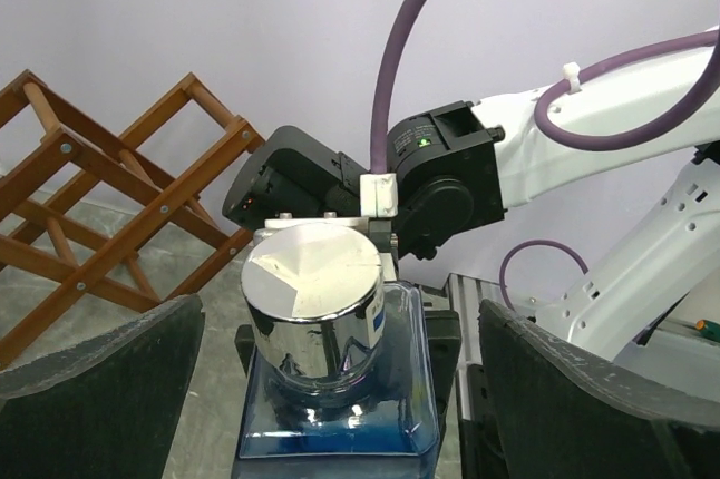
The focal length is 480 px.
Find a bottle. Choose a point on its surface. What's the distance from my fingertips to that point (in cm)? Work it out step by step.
Where the fingertips would meet: at (339, 309), depth ≈ 14.9 cm
Bottle: at (338, 433), depth ≈ 11.9 cm
Ahead = object depth − fingertip depth = 11.9 − 14.9 = -3.0 cm
Right of the fingertips ≈ 0.1 cm
Down from the fingertips ≈ 2.7 cm
Distance = √(ahead² + right² + down²) = √((-3.0)² + 0.1² + 2.7²) = 4.0 cm
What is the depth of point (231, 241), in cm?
53.5
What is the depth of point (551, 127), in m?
0.273
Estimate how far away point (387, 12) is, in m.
0.557
